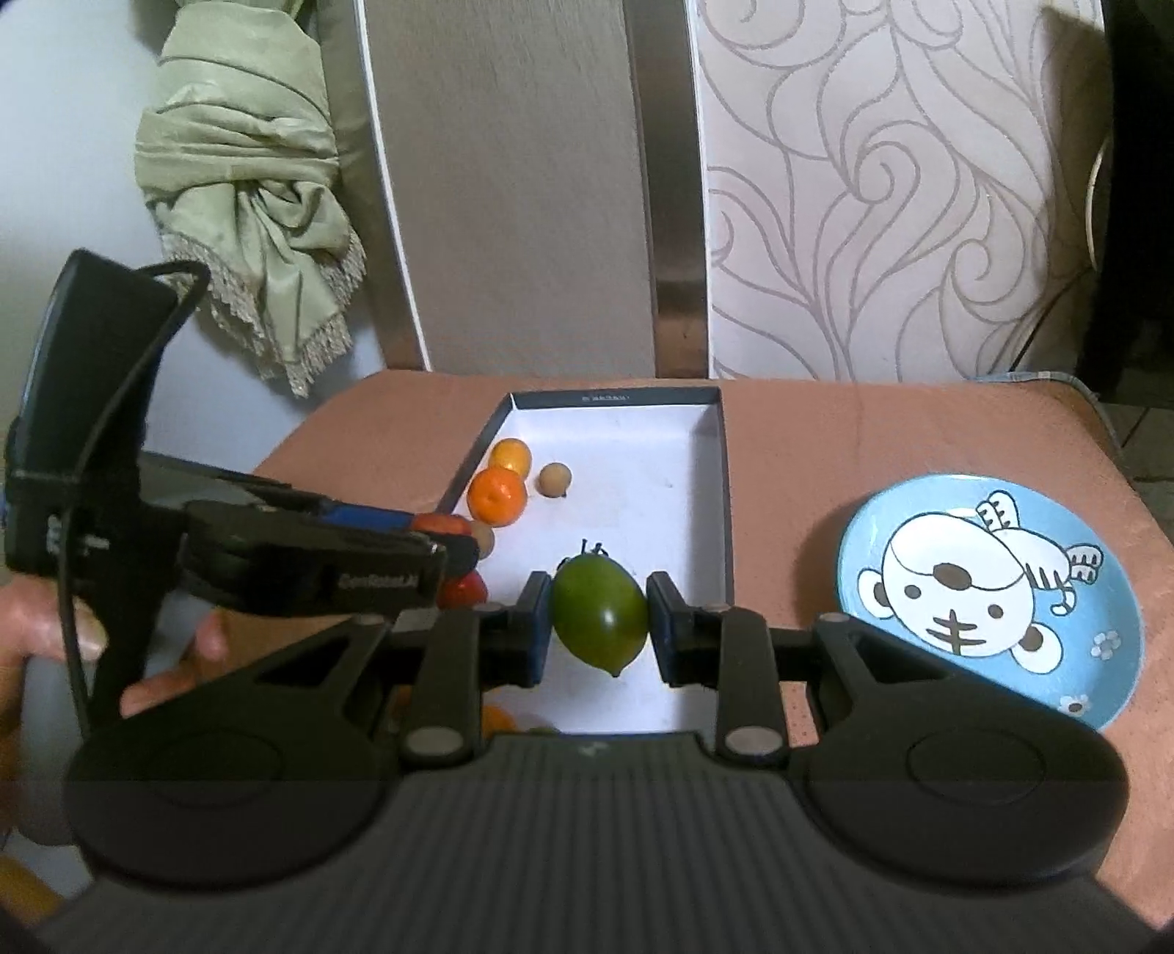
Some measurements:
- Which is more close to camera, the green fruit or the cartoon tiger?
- Of the cartoon tiger and the green fruit, the one nearer the lens is the green fruit.
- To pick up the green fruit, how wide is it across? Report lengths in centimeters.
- The real width of the green fruit is roughly 3.2 centimeters.
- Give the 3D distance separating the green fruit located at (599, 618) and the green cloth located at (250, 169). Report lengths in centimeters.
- The green fruit and the green cloth are 55.0 centimeters apart.
